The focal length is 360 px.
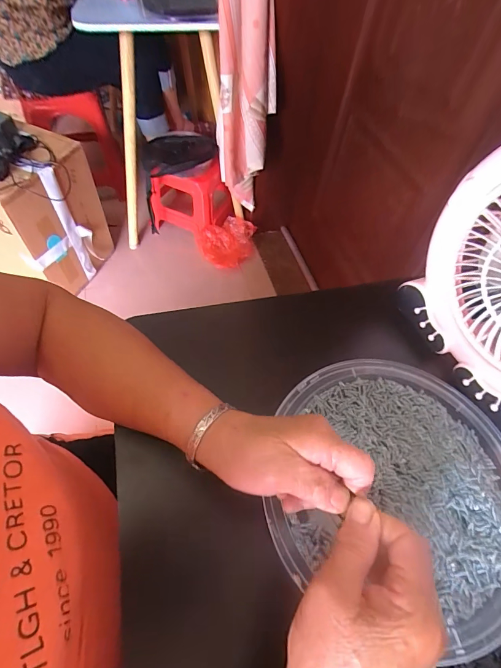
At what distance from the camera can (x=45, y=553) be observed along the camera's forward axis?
240mm

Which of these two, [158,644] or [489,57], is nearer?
[158,644]

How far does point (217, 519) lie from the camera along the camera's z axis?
483mm

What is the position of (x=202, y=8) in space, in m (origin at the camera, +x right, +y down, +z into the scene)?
(-0.166, -1.125, 1.237)

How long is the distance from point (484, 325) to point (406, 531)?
0.236m

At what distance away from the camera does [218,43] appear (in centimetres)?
129.4

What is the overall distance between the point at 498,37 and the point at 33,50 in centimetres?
133.2

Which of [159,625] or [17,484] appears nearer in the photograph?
[17,484]

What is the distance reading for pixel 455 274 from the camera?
0.376 m

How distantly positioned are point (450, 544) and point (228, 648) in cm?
30.0

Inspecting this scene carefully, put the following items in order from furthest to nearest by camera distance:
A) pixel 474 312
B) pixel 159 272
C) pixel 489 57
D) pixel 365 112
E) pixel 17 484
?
pixel 159 272
pixel 365 112
pixel 489 57
pixel 474 312
pixel 17 484

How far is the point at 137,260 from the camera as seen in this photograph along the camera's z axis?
1554 millimetres

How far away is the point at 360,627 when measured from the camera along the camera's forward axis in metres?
0.183

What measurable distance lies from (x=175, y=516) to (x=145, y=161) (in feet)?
4.030

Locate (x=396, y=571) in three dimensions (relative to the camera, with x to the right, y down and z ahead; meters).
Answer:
(0.083, 0.135, 0.203)

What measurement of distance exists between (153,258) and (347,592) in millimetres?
1501

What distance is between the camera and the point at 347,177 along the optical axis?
124.0 centimetres

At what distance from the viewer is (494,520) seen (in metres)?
0.310

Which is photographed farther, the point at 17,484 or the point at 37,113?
the point at 37,113

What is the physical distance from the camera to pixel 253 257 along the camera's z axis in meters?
1.511

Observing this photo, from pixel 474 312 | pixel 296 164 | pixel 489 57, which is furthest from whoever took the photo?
pixel 296 164

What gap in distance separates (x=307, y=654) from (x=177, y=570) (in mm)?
338

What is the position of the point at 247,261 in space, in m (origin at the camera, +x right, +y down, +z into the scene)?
(-0.014, -0.305, 1.517)
